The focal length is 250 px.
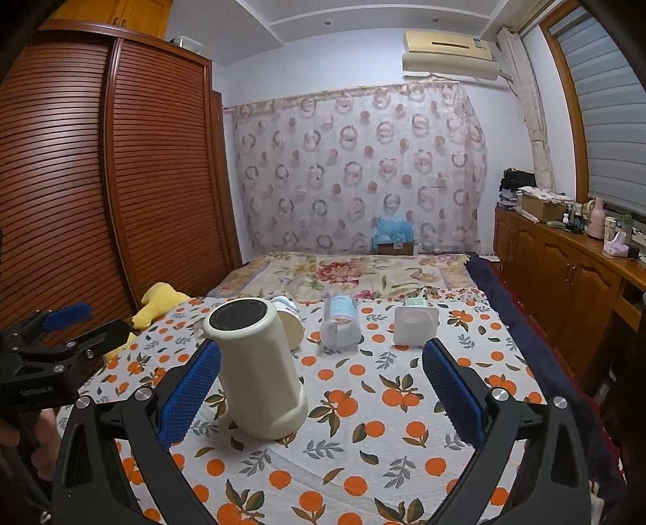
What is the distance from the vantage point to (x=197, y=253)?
1208 mm

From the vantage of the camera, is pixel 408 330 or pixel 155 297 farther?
pixel 155 297

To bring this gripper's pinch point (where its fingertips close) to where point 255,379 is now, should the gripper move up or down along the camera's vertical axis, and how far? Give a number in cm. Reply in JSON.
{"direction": "down", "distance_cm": 5.5}

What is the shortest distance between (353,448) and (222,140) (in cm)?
220.2

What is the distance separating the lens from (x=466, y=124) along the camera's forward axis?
1.598 m

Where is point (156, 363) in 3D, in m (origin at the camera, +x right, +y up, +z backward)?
(-0.277, -0.154, -0.330)

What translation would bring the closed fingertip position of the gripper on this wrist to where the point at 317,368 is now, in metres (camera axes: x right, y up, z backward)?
(-0.006, -0.093, -0.191)

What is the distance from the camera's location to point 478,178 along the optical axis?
5.723 ft

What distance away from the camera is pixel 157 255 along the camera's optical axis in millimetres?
933

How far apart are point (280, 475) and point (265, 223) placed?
2.367 m

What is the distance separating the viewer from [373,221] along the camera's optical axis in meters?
2.168

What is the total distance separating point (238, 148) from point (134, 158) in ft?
5.227

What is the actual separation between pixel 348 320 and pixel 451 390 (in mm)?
262

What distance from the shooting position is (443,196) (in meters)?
1.902

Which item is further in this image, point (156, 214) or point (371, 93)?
point (371, 93)

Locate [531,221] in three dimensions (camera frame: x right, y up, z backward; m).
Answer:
(1.443, 0.350, -1.224)

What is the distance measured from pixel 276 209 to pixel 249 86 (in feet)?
4.437

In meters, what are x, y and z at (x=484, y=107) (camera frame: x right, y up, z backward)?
(1.458, 1.467, -1.488)

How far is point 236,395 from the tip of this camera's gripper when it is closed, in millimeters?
130

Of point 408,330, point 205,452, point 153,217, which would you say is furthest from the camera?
point 153,217

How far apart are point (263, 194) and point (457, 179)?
5.863ft

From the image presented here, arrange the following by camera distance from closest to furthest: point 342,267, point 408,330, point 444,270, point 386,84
1. point 408,330
2. point 444,270
3. point 342,267
4. point 386,84

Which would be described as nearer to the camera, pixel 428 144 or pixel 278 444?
pixel 278 444

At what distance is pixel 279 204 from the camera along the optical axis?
7.508 ft

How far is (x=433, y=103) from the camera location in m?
1.616

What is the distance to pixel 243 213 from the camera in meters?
2.400

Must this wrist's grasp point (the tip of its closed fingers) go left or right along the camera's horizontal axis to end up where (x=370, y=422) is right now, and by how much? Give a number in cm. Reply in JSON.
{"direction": "right", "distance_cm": 5.1}
